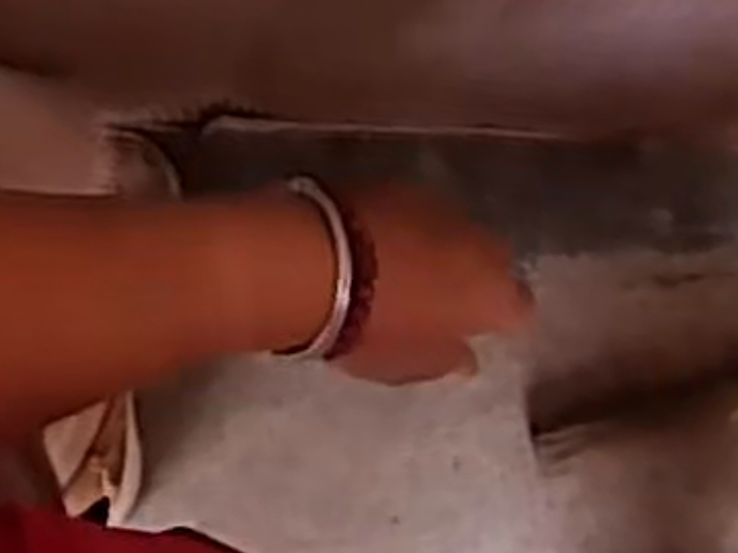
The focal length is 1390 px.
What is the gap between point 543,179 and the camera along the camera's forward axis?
3.019 ft

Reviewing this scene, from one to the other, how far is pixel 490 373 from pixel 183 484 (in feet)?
0.678

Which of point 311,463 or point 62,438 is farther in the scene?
point 311,463

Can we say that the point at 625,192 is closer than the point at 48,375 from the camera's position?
No

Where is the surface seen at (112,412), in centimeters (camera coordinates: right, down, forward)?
(-14.8, 8.0, 84.3)

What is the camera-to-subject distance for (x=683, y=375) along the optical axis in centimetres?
90.2

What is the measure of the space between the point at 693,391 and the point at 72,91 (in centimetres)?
43.2

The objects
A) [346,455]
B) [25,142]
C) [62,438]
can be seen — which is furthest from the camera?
[346,455]

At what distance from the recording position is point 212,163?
903mm

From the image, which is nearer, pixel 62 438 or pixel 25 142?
pixel 25 142

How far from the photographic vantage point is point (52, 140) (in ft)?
2.312

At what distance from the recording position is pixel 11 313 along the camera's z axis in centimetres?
46.4

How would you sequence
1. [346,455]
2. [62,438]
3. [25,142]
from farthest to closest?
[346,455], [62,438], [25,142]

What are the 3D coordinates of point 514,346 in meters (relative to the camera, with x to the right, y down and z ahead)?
(0.095, 0.046, 0.903)

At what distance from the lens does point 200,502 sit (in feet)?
2.986

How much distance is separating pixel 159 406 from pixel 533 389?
23.8cm

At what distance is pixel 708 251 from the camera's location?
91.3 centimetres

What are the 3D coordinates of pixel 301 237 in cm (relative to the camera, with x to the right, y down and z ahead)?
(-2.3, -1.4, 49.8)

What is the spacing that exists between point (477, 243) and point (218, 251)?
0.125 meters

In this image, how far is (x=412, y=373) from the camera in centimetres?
55.8

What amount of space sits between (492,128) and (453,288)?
36.7cm

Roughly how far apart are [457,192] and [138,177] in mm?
198

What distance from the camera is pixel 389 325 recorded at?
52.6 cm
